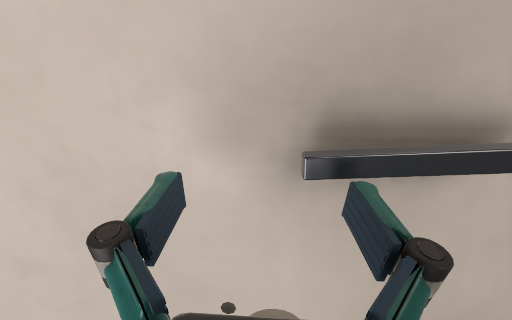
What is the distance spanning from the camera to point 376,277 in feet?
0.326

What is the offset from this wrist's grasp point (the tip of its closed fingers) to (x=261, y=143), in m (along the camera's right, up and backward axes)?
(-0.001, 0.032, -0.034)

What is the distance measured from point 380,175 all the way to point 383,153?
0.015 m

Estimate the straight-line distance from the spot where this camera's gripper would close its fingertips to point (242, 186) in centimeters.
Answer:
5.6

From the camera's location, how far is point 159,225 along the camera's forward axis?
10.5 centimetres

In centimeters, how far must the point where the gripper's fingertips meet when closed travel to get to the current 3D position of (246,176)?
5.0

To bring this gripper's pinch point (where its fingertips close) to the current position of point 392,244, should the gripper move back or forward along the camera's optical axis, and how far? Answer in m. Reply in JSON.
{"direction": "back", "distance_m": 0.046}

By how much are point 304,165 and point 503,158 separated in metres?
0.117

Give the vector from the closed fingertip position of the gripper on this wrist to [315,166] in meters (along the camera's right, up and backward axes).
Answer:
(0.032, 0.015, -0.009)

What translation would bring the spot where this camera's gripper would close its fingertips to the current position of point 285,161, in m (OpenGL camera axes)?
(0.017, 0.018, -0.040)

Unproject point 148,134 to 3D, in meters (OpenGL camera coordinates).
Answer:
(-0.080, 0.019, -0.169)

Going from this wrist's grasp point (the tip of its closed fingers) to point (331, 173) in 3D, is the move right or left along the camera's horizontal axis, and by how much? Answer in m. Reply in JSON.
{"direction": "right", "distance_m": 0.043}

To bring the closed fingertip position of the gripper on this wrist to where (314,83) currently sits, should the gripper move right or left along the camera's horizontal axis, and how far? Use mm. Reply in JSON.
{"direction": "right", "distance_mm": 32}

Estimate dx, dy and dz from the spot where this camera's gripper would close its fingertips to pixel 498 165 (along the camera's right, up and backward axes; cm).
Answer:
(14.2, 1.6, -0.3)

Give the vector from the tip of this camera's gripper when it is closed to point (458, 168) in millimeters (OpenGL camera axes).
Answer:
(119, 14, -6)

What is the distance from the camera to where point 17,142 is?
6.99 inches

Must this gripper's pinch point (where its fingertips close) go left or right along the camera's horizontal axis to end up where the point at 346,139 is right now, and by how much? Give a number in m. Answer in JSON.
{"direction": "right", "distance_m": 0.060}

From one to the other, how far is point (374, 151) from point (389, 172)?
1.7cm

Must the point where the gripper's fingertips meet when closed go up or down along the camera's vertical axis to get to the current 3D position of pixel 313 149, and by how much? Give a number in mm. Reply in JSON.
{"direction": "up", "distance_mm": 27}

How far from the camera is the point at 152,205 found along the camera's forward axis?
0.103m
